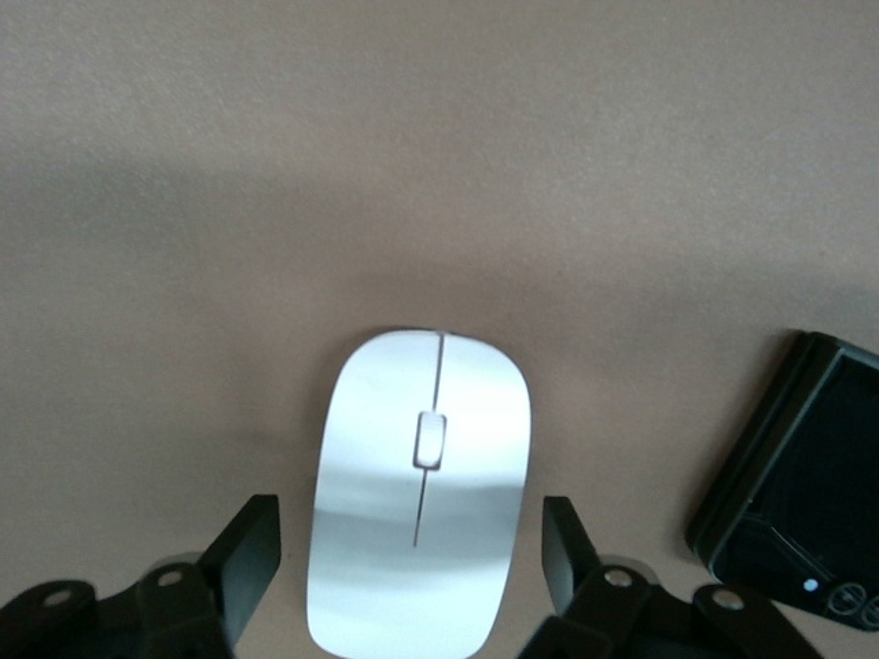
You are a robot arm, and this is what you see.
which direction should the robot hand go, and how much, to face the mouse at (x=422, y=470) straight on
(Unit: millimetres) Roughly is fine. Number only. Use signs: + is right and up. [+5, +30]
